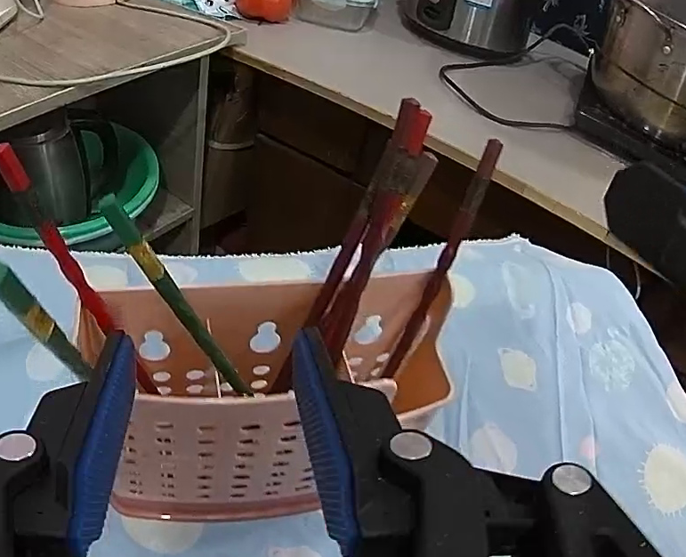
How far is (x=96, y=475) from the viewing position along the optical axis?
7.8 centimetres

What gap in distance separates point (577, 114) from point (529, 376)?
45.6 cm

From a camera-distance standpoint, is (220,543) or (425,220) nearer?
(220,543)

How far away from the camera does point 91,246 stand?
718 mm

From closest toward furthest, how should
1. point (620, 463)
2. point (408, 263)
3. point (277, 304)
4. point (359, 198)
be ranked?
point (277, 304) → point (620, 463) → point (408, 263) → point (359, 198)

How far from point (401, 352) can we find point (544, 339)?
214mm

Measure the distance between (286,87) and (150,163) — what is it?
0.848 ft

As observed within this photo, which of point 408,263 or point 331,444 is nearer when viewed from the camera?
point 331,444

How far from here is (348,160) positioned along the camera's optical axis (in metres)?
0.89

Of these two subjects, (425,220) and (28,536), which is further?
(425,220)

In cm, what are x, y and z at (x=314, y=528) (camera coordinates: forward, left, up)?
(32.1, 1.0, -15.7)

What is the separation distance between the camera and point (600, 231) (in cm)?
59.2

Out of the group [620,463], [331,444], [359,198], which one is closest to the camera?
[331,444]

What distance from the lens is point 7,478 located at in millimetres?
65

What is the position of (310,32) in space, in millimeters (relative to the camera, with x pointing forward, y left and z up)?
(831, 42, 398)

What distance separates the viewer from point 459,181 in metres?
0.74

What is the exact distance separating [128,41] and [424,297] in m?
0.57

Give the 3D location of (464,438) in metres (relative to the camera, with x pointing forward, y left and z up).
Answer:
(0.387, -0.093, -0.117)

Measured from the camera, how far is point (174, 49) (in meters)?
0.64

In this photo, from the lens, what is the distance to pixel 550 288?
49.1cm

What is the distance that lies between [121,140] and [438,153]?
514 mm

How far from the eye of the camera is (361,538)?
7.1 centimetres
